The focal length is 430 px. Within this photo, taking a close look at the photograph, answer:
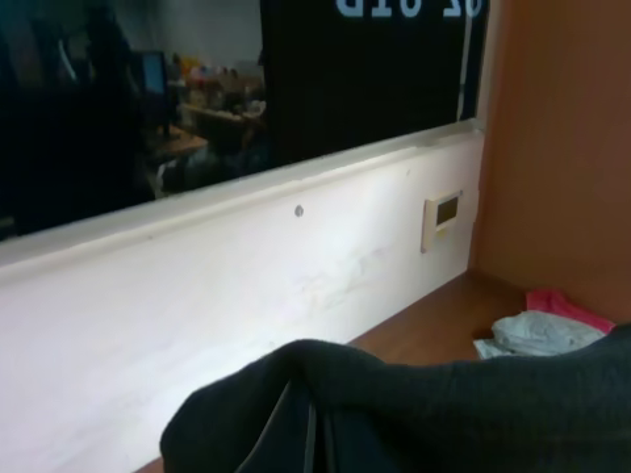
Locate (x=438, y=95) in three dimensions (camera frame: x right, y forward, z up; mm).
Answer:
(266, 914, 305)

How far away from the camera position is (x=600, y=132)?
814mm

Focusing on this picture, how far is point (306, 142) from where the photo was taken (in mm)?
728

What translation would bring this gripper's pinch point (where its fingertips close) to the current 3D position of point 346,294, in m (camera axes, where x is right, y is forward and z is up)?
(0.060, 0.741, -0.080)

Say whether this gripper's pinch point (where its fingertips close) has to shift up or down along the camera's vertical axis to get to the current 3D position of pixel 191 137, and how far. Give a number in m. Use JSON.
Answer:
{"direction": "up", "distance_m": 0.172}

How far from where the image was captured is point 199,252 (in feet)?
1.953

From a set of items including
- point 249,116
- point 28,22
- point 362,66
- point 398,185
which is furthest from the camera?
point 398,185

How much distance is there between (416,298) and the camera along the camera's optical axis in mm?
1012

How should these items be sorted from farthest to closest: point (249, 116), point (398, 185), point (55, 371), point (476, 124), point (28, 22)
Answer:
point (476, 124), point (398, 185), point (249, 116), point (55, 371), point (28, 22)

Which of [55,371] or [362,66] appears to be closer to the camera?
[55,371]

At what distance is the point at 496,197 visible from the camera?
3.361 feet

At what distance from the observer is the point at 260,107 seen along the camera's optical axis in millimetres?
654

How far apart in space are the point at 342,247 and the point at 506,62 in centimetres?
54.9

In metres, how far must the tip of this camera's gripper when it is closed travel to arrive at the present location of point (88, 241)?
0.486

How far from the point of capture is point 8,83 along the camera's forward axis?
1.496 feet

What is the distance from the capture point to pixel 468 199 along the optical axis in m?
1.003

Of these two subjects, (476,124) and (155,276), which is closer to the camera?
(155,276)

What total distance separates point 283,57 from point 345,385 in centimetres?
64.7

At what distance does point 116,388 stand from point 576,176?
0.925m

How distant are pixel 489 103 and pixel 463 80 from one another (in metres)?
0.079

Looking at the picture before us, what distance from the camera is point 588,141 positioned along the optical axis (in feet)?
2.737

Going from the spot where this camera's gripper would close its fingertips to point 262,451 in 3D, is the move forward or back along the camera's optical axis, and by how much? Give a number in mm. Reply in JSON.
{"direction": "back", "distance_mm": 35}

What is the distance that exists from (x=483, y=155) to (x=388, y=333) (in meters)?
0.472

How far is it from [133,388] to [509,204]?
87.2 centimetres

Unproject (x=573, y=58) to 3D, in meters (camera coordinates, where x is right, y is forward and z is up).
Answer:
(0.499, 0.806, 0.344)

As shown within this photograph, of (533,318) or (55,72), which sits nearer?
(55,72)

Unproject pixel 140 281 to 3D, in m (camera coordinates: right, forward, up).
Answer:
(-0.226, 0.553, -0.058)
